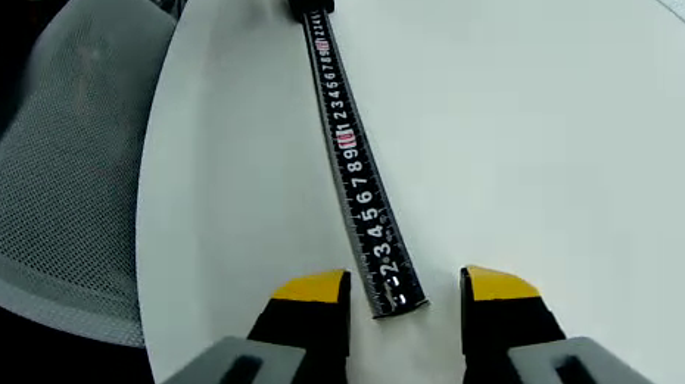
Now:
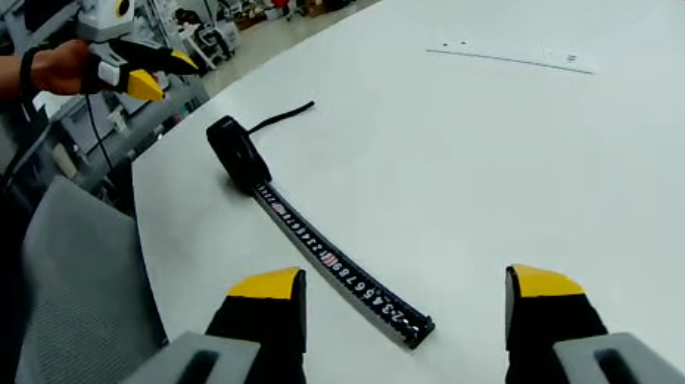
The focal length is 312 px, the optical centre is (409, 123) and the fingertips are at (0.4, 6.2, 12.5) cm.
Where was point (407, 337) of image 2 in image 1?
[385, 305]
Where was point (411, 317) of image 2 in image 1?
[404, 280]
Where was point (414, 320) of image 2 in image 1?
[406, 286]
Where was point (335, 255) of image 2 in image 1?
[356, 136]
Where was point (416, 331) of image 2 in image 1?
[398, 303]
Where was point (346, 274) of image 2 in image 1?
[356, 170]
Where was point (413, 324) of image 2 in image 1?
[401, 291]
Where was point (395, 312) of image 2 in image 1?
[389, 264]
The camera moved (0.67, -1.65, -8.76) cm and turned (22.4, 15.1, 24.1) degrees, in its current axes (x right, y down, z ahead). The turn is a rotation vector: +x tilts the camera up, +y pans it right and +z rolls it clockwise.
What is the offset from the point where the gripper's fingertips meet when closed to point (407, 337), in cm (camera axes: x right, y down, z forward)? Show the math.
Match in image 1: (385, 305)
Lens distortion: too large to triangulate
Depth by eye ≈ 17.0 cm
Right of the camera ≈ -0.1 cm
Down from the camera ≈ 14.1 cm
Offset = (right, down, depth) - fingertips = (-0.1, 14.1, 17.0) - (0.4, 6.2, 12.5) = (-0.5, 7.9, 4.5) cm
Would the fingertips close on that exact spot? no
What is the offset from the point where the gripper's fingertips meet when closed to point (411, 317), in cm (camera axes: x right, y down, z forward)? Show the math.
Match in image 1: (404, 280)
Lens distortion: too large to triangulate
Depth by eye ≈ 17.9 cm
Right of the camera ≈ 0.2 cm
Down from the camera ≈ 13.0 cm
Offset = (right, down, depth) - fingertips = (0.2, 13.0, 17.9) - (0.4, 6.2, 12.5) = (-0.2, 6.8, 5.4) cm
Would the fingertips close on that exact spot? no
